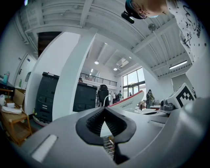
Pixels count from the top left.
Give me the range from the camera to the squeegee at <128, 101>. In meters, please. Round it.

0.16 m

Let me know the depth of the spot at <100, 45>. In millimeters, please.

4564 mm

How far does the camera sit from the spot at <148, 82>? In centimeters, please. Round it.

380 cm

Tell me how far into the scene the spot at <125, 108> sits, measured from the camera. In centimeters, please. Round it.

15 cm

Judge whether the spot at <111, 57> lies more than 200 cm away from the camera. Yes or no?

yes

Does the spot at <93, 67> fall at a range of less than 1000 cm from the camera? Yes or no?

yes

